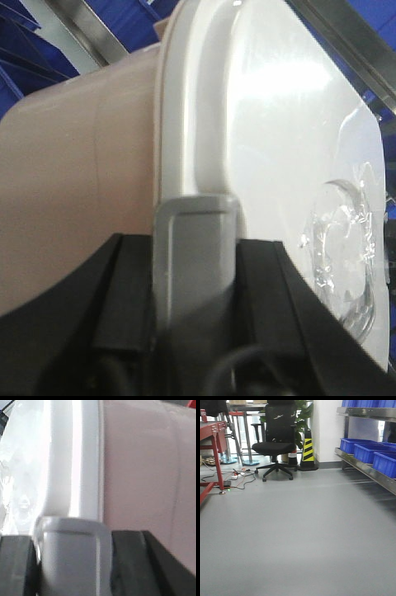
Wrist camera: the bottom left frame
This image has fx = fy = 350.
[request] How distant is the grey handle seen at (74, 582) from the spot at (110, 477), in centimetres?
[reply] 3.9 cm.
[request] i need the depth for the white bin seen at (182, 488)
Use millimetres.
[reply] 148 mm.
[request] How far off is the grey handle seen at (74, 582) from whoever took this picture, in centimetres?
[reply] 9.9 cm.
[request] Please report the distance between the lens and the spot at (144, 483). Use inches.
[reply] 5.2 in.
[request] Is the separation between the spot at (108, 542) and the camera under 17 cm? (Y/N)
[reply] Y.
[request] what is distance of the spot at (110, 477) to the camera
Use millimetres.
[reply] 123 mm.
